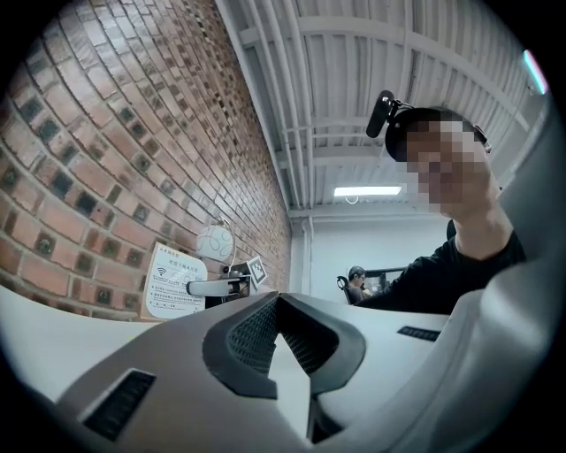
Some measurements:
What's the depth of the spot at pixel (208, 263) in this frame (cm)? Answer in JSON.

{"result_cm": 53.7}

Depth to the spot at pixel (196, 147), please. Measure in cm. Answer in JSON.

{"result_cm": 46.1}

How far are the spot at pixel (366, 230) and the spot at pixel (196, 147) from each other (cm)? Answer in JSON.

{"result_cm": 342.1}

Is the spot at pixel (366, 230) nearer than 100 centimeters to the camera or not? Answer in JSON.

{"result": false}

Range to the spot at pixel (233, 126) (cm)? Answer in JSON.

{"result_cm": 72.1}

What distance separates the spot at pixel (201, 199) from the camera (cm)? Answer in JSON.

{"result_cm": 50.8}

